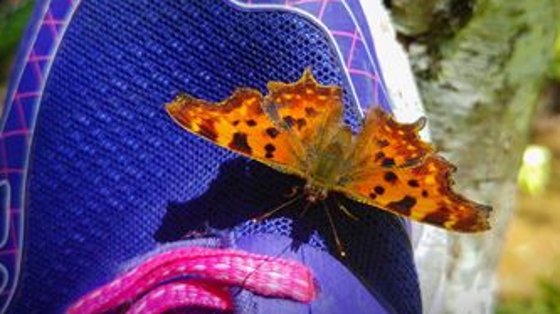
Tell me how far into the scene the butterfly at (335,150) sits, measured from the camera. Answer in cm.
18.1
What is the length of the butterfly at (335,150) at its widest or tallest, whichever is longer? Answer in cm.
5.1
